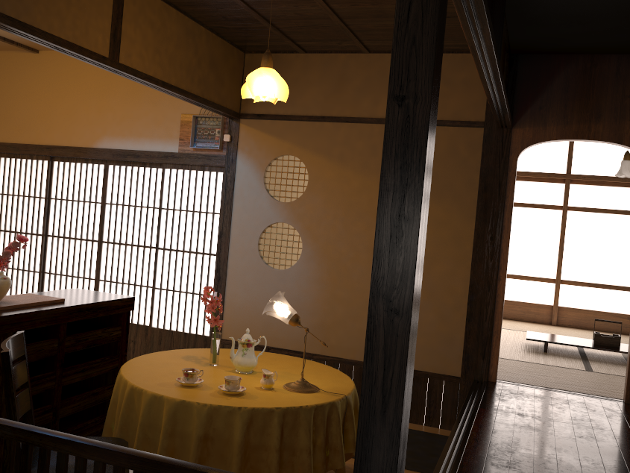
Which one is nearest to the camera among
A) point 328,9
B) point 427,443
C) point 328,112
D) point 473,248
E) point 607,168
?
point 328,9

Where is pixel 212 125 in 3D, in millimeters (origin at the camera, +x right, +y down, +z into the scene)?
(-943, -1014, 6031)

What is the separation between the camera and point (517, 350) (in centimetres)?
686

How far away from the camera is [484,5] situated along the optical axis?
2.47 m

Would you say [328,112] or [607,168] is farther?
[607,168]

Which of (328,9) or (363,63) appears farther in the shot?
(363,63)

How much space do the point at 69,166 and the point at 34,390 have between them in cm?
348

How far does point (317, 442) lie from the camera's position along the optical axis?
3.27 metres

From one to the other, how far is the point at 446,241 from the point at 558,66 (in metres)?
1.60

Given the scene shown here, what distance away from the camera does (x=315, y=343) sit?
5727mm

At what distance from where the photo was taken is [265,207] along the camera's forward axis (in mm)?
5876

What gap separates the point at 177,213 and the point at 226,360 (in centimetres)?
440

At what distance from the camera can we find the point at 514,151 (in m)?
5.21

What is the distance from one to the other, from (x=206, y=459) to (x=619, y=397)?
139 inches

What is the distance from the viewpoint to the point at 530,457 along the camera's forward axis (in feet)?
11.6

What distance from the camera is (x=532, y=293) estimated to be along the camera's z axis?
1310 centimetres

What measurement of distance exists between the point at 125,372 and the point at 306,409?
1.02 metres

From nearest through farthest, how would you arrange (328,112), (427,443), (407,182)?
1. (407,182)
2. (427,443)
3. (328,112)

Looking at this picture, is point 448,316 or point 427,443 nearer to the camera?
point 427,443

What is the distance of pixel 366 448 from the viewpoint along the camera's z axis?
159 cm

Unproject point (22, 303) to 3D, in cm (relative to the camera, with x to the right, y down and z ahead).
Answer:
(-163, 37, 365)

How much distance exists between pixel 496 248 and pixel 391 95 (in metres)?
3.91

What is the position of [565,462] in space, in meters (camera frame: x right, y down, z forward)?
(1.32, 1.19, 3.52)
